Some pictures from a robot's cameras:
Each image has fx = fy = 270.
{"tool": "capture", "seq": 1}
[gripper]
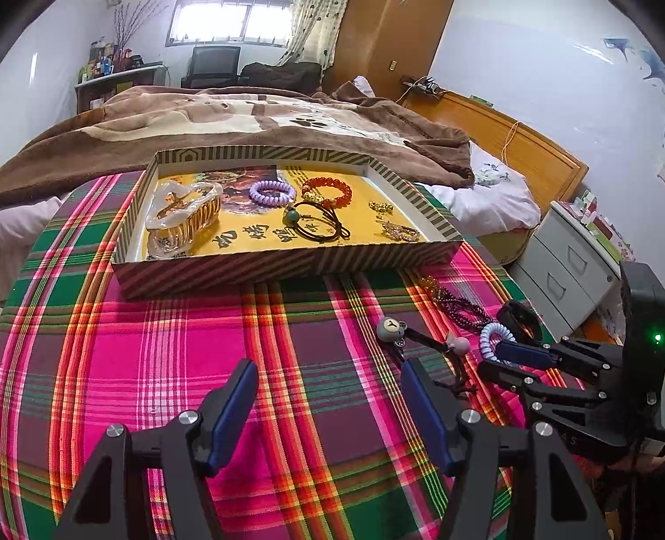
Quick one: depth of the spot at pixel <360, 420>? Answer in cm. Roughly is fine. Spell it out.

fourteen centimetres

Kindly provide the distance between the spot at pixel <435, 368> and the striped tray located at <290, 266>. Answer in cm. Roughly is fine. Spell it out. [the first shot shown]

thirteen centimetres

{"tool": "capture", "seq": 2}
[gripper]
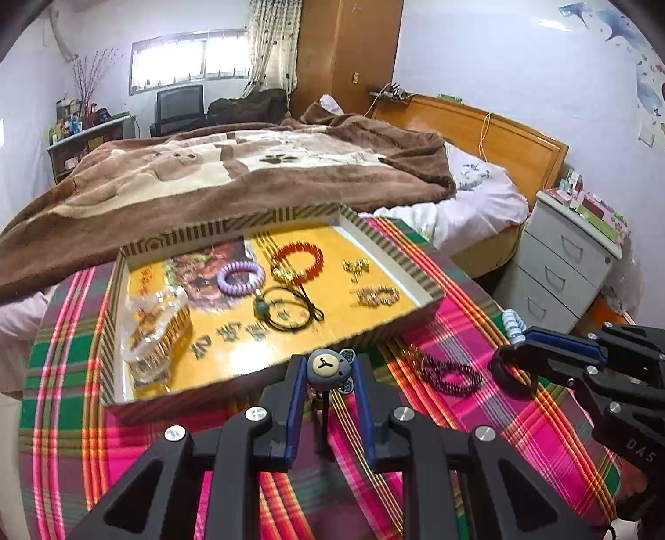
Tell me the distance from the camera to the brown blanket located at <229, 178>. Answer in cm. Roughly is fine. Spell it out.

sixty-eight centimetres

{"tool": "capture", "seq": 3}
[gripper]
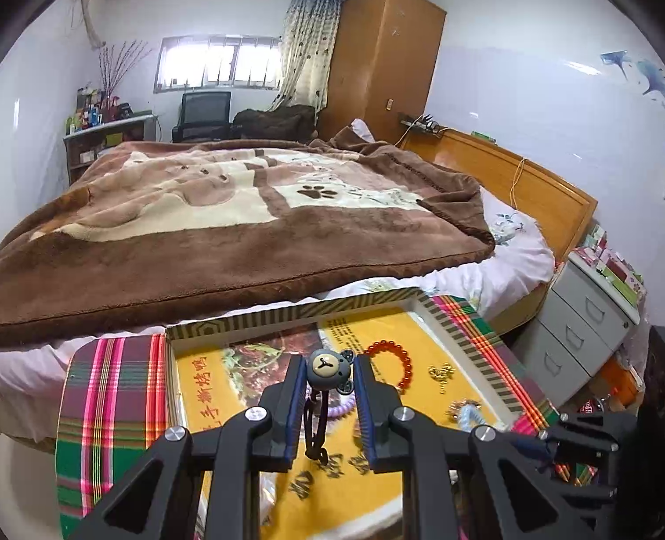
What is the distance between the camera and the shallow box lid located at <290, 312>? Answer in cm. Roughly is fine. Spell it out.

thirty centimetres

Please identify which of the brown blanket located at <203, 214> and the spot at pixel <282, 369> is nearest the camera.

the spot at pixel <282, 369>

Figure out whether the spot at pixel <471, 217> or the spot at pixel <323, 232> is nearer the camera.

the spot at pixel <323, 232>

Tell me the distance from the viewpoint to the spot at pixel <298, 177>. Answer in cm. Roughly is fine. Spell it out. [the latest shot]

one hundred centimetres

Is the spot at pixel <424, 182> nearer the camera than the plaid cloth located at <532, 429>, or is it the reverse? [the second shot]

the plaid cloth located at <532, 429>

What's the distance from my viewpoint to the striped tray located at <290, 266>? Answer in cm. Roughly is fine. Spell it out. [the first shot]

twenty centimetres

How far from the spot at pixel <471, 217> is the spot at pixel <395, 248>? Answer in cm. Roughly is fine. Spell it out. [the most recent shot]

fifty-one centimetres

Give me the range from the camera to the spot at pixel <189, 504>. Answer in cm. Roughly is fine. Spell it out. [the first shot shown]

four centimetres

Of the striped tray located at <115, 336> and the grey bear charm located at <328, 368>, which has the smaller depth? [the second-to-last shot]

the grey bear charm

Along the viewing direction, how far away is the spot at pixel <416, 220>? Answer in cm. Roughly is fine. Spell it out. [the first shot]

thirty-four centimetres

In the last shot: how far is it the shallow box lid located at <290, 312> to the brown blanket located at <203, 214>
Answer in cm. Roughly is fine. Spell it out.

forty-five centimetres

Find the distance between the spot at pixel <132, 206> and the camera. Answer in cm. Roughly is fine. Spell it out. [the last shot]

forty-nine centimetres

